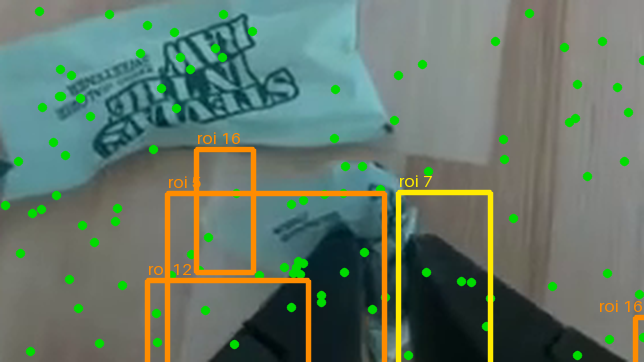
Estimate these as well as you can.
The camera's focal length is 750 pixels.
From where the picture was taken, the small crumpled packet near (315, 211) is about 5 in away.
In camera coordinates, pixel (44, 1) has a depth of 5 in.
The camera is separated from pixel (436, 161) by 5 in.
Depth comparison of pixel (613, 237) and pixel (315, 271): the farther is pixel (613, 237).
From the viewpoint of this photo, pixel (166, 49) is 5 in away.
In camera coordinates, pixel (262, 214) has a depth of 5 in.
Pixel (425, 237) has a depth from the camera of 4 in.
